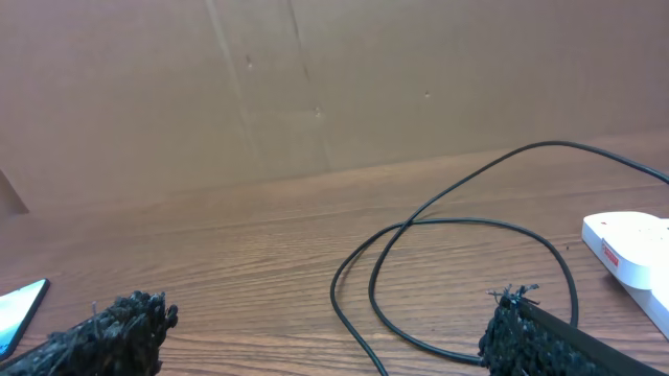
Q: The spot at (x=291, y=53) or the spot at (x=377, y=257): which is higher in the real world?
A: The spot at (x=291, y=53).
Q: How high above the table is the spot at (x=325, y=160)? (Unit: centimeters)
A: 2.2 centimetres.
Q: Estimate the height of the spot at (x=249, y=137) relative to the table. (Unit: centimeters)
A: 9.3 centimetres.
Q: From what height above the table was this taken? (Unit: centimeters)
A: 25.4 centimetres.
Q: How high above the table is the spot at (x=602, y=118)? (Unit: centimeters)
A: 2.4 centimetres.
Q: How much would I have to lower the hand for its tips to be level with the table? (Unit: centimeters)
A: 18.3 centimetres.
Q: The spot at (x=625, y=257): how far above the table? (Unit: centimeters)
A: 4.5 centimetres.
